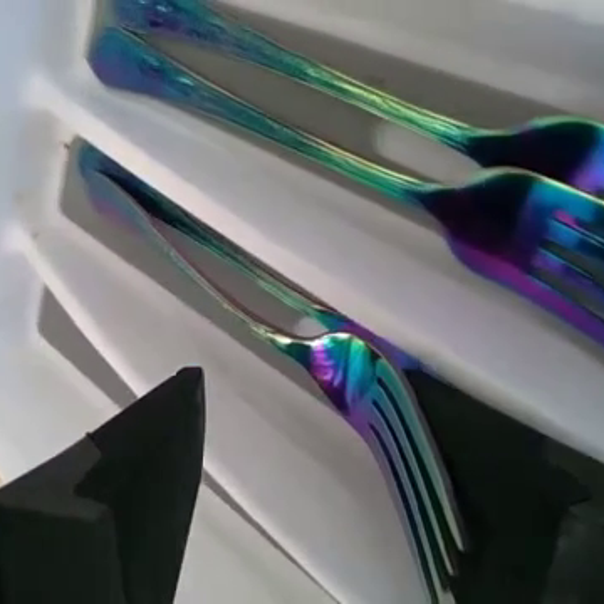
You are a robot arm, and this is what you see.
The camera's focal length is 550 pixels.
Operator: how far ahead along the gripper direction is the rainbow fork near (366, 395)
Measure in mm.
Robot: 21 mm
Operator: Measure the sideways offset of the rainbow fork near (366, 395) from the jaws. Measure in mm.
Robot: right by 17 mm
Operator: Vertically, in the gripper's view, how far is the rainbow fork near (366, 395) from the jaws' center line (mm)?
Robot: down by 14 mm
